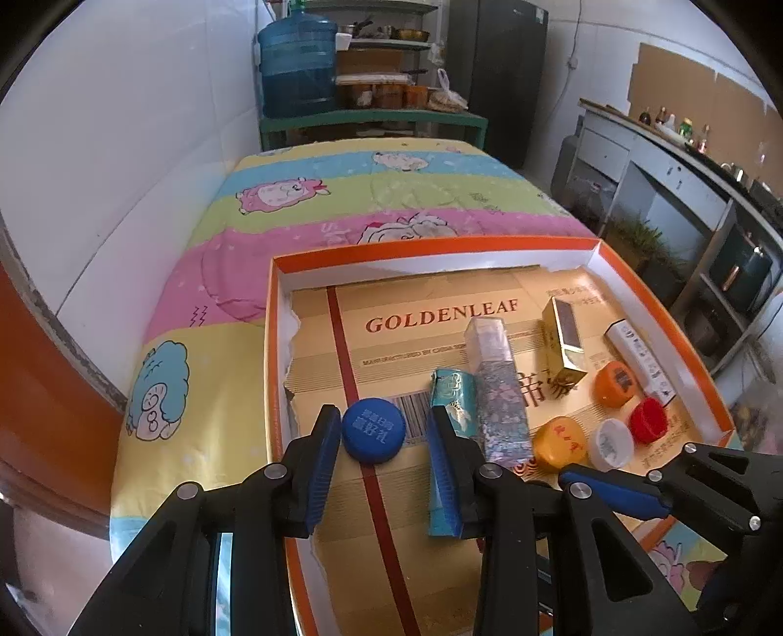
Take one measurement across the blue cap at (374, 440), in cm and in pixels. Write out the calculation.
Physical size ≈ 3.1 cm
Endpoints: (374, 397), (374, 465)
Size in the image = 465 - 397 = 68 px
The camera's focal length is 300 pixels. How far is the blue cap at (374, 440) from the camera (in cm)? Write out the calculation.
Depth = focal length · physical size / size in the image = 300 · 3.1 / 68 = 13.7 cm
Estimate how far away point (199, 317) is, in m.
0.19
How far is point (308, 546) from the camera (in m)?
0.10
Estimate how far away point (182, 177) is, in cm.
25.7
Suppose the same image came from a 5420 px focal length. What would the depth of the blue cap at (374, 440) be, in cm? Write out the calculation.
Depth = focal length · physical size / size in the image = 5420 · 3.1 / 68 = 247.1 cm
